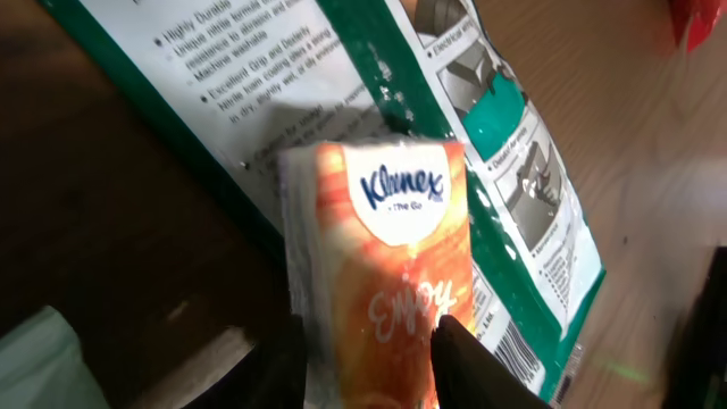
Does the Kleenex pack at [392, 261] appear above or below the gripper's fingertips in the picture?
Above.
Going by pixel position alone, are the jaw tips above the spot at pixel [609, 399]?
Yes.
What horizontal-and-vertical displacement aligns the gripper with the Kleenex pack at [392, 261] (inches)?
0.3 inches right, then 0.9 inches up.
